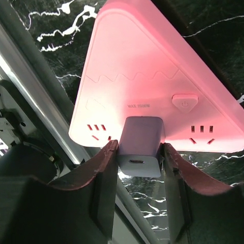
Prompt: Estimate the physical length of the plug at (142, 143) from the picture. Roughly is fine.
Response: Approximately 42 millimetres

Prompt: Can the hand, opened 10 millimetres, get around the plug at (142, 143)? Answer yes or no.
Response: No

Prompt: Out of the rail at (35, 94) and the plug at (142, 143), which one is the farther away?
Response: The rail

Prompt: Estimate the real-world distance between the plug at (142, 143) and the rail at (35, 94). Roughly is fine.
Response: Approximately 148 millimetres

